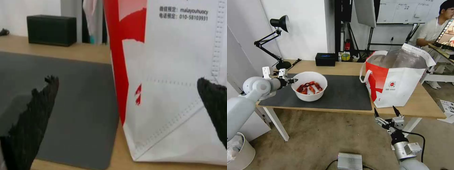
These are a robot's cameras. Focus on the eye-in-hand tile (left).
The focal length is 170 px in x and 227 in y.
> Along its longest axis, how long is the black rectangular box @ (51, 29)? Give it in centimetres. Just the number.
22.9
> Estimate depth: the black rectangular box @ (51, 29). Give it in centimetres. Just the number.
77.0
